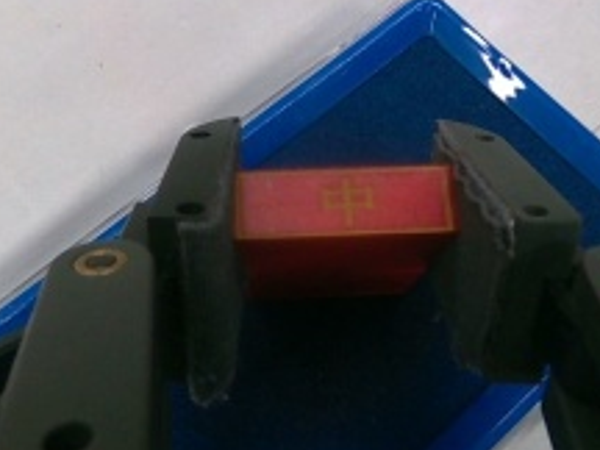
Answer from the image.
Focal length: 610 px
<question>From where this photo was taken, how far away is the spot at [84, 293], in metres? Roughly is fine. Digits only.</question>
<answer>0.07</answer>
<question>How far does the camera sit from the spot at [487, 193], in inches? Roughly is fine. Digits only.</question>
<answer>3</answer>
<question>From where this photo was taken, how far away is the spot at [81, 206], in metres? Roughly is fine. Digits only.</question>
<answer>0.14</answer>
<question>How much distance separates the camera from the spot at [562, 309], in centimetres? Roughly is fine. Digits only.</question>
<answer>8</answer>
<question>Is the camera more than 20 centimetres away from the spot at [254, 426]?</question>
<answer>No.</answer>
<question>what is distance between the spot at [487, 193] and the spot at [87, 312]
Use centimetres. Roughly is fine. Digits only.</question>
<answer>6</answer>
